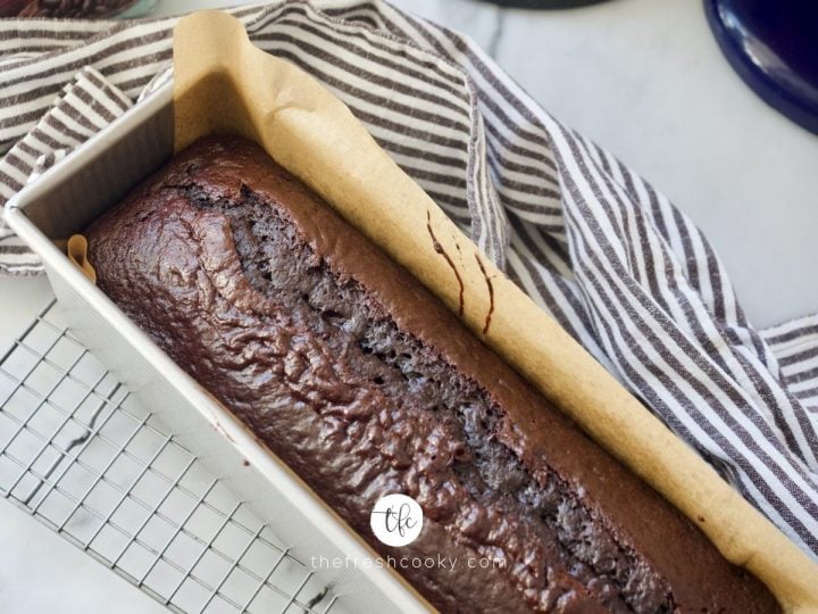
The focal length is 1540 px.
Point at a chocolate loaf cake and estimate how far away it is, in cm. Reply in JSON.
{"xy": [394, 399], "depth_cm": 60.0}
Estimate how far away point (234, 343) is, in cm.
60.3
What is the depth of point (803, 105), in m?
0.749
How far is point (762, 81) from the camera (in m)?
0.755
